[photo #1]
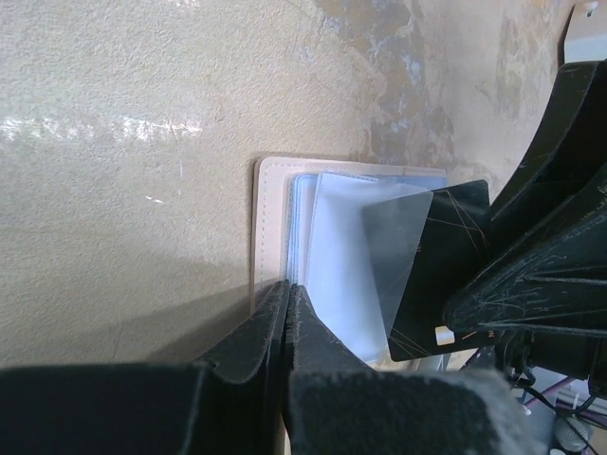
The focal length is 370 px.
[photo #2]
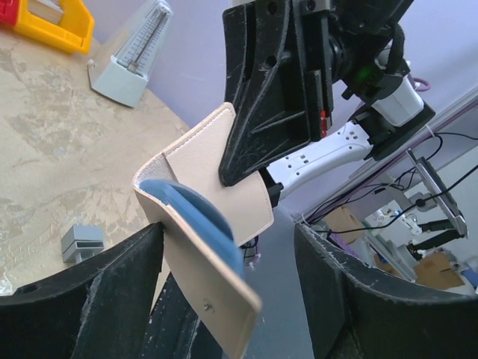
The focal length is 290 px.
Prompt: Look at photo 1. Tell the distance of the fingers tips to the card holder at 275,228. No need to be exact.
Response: 0.03 metres.

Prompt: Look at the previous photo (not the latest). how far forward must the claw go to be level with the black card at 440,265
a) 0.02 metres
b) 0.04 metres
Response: a

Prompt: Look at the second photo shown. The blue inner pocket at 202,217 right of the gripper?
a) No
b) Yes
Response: a

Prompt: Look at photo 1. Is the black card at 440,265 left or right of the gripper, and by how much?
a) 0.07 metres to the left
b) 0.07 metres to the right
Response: b

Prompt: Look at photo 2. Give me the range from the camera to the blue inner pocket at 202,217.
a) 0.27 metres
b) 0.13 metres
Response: b

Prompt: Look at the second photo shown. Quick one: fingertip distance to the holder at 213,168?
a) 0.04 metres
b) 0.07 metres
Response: a

